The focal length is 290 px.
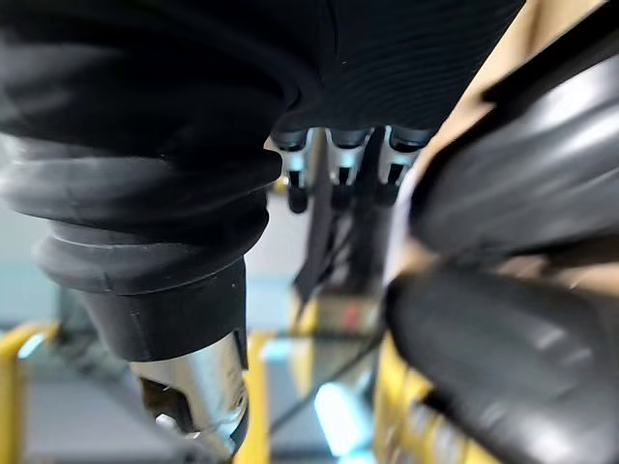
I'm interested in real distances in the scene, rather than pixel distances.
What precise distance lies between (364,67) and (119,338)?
9.7 centimetres

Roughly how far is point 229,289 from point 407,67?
3.04 inches

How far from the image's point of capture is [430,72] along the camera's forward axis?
7.3cm

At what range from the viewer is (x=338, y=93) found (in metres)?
0.074

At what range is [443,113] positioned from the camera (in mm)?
93

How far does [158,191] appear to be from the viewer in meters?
0.060

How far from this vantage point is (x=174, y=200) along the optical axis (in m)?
0.062

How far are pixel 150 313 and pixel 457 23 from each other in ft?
0.338

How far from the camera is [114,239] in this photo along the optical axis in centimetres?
6.9

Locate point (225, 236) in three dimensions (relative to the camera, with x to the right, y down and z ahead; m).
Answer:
(-0.021, -0.002, 0.078)

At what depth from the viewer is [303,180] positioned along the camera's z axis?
0.522 feet

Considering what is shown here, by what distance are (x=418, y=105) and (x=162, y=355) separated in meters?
0.108

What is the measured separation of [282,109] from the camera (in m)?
0.071

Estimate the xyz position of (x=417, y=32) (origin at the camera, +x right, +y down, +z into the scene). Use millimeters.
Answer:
(23, -43, 59)

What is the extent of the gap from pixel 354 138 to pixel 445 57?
0.218 feet

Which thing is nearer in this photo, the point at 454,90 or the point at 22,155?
the point at 22,155

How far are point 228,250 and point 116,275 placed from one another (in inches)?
1.05

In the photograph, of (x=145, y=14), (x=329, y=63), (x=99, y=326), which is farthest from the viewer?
(x=99, y=326)

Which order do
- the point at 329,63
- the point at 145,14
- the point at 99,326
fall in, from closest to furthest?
the point at 145,14
the point at 329,63
the point at 99,326

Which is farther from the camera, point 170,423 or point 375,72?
point 170,423

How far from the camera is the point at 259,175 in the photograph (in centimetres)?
7.4

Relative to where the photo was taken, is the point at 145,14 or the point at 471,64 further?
the point at 471,64

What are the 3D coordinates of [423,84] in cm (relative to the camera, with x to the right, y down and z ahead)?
(3.2, -4.2, 7.7)
